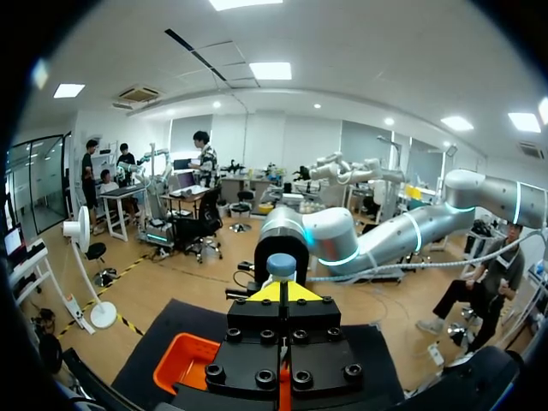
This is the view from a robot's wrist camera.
Measured from the camera, the surface at 211,214 is 2.14 m away.
From the viewpoint of this photo, the surface at 398,85 is 1.78 m away.
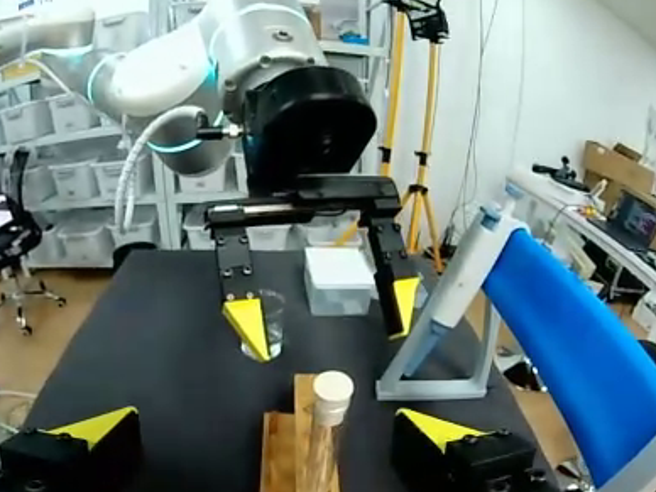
Measured from the camera, the pale stopper seen at 330,388 is 0.18 m away.
From the viewpoint of this photo, the surface at 470,240 is 0.30 m away.
